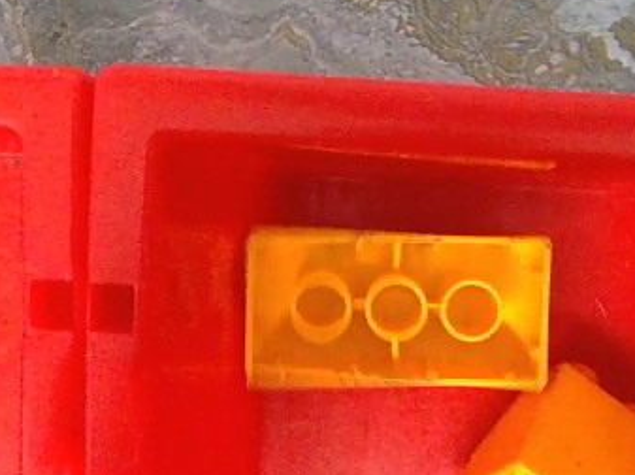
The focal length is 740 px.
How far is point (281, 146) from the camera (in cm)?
10.5
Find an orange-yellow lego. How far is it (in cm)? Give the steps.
Pixel: (347, 308)
Edge pixels: (247, 307), (546, 310)
Apparent size = sqrt((546 - 247)^2 + (310 - 307)^2) = 299 px
Real size: about 6.0 cm
Depth = focal length * real size / apparent size = 740 * 6.0 / 299 = 14.8 cm
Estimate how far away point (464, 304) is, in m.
0.148
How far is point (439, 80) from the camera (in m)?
0.177
